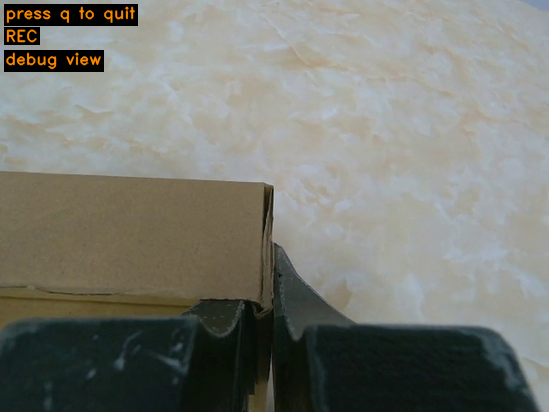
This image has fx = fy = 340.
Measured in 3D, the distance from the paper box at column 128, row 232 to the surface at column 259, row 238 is 4 cm.
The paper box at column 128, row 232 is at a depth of 10 cm.
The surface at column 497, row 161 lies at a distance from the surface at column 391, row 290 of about 16 cm.
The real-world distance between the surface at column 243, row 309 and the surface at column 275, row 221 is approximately 15 cm.
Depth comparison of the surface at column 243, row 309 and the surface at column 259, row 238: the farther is the surface at column 259, row 238.
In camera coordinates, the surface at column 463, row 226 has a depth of 25 cm.
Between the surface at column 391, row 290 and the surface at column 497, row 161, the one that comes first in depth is the surface at column 391, row 290.
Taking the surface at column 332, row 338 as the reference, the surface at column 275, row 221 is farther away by 19 cm.
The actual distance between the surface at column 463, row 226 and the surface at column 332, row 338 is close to 25 cm.
